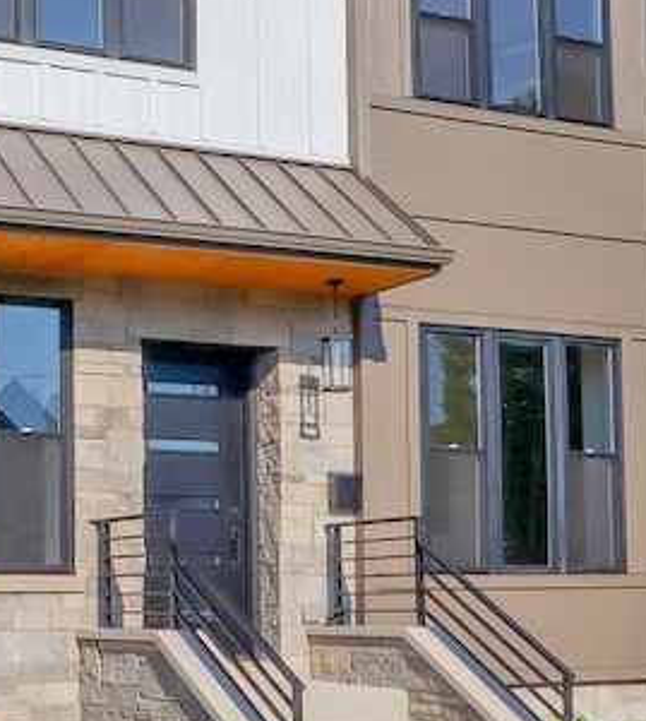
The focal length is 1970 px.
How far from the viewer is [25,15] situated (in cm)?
1387

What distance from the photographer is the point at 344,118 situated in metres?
15.3

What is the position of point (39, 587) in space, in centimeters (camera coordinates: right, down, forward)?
(-193, 154, 1349)

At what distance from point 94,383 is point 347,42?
138 inches

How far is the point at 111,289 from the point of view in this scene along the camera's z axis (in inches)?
553

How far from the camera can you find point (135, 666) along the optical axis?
1287 centimetres

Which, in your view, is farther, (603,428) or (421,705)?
(603,428)

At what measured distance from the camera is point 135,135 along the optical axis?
1426 cm

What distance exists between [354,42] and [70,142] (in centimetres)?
270

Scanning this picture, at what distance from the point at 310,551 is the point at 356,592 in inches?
20.1

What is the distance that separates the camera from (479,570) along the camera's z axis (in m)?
15.6

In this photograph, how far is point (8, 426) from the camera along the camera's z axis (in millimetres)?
13618

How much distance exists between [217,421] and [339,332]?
115cm

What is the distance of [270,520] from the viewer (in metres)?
14.8

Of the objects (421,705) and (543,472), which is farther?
(543,472)

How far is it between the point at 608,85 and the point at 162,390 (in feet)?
16.1

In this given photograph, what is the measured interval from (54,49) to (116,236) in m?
1.77

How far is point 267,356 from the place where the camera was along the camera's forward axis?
14.8 metres

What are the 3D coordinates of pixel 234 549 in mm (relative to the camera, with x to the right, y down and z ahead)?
(-665, 1395, 14841)

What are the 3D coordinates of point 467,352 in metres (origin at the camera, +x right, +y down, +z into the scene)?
(1.13, -0.07, 15.75)
